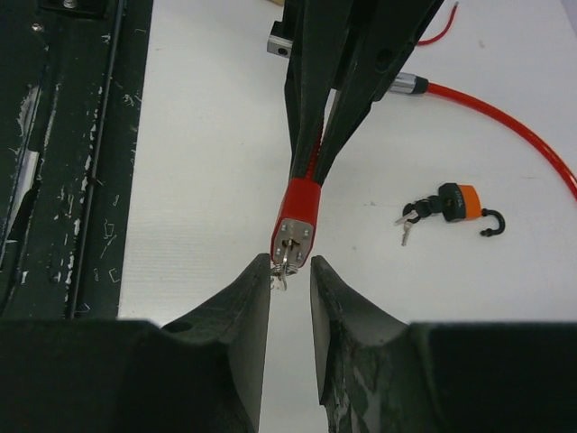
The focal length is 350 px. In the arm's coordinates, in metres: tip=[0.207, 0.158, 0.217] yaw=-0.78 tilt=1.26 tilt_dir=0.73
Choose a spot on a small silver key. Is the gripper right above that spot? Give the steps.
Small silver key: at (407, 225)
Going straight down, the gripper lands at: (286, 268)
Error right in the image ≈ 0.179 m
Error up in the image ≈ 0.110 m
Image right, in the arm's axes = (cos(yaw), sin(yaw)) = (cos(-0.78), sin(-0.78)) = (0.711, -0.703)
Image up, in the arm's axes = (-sin(yaw), cos(yaw)) = (0.703, 0.711)
Move = error right × image right + error up × image up = 0.179 × (0.711, -0.703) + 0.110 × (0.703, 0.711) = (0.205, -0.048) m
Target = tip + move = (0.207, 0.158) + (0.205, -0.048) = (0.412, 0.110) m
Distance to move = √(0.205² + (-0.048)²) = 0.211 m
Lined up (within 0.02 m)? 0.211 ≥ 0.02, so no
